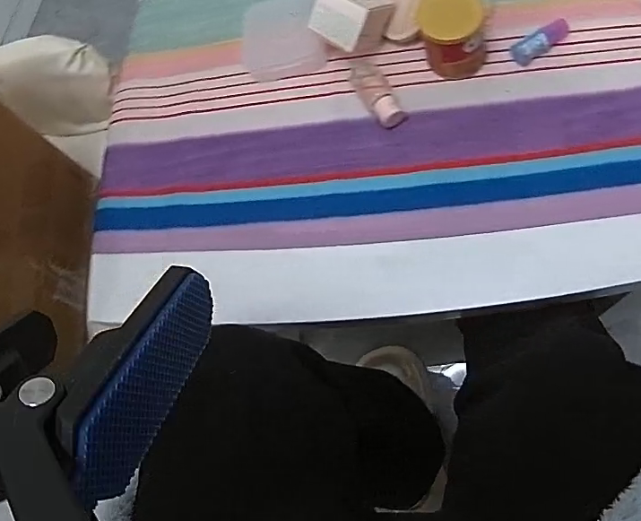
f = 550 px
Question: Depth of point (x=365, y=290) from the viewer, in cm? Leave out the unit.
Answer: 43.3

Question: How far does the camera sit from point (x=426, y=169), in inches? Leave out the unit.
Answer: 17.2

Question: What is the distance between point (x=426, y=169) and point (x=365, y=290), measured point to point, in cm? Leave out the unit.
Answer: 11.0

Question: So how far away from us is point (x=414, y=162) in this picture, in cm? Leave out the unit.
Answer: 44.2

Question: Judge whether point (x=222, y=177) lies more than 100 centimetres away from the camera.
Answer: No

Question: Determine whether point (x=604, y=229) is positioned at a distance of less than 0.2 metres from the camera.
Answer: No

